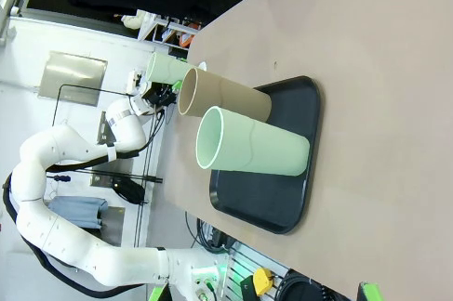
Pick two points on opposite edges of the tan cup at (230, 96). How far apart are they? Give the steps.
Actual size ≈ 16.9 cm
Endpoints: (180, 90), (271, 101)
Size in pixels = √((271 - 180)² + (101 - 90)²) = 92 px
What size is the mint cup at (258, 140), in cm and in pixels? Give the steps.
Actual size ≈ 16.9 cm
Endpoints: (197, 136), (308, 145)
Size in pixels = √((308 - 197)² + (145 - 136)²) = 111 px
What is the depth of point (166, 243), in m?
3.685
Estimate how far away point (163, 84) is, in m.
0.978
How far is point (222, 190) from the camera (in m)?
0.759
